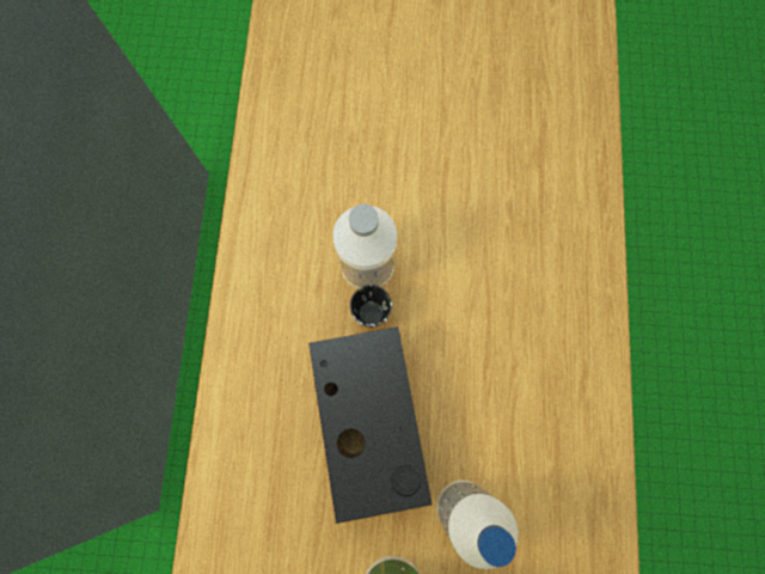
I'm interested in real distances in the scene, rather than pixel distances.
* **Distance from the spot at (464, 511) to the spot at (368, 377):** 0.171 m
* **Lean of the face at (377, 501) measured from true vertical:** 90°
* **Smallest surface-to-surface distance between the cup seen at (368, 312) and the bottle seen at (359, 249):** 0.005 m
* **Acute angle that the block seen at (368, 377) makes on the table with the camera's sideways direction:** 80°
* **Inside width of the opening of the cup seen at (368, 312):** 0.047 m
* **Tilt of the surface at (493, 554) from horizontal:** 0°
